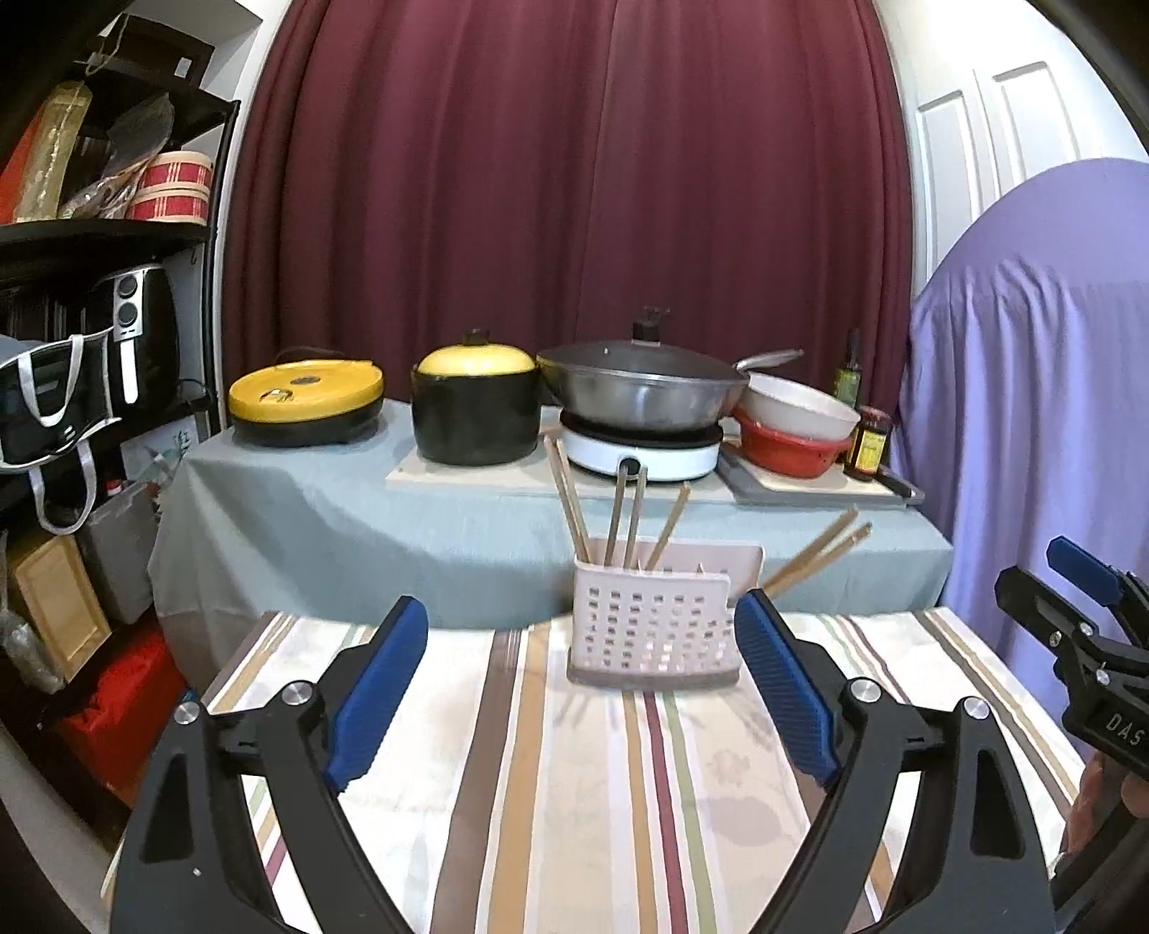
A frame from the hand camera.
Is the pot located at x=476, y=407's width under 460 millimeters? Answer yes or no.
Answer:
yes
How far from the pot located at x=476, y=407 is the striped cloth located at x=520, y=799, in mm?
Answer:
500 millimeters
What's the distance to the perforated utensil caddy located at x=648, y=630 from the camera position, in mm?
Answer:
388 millimeters
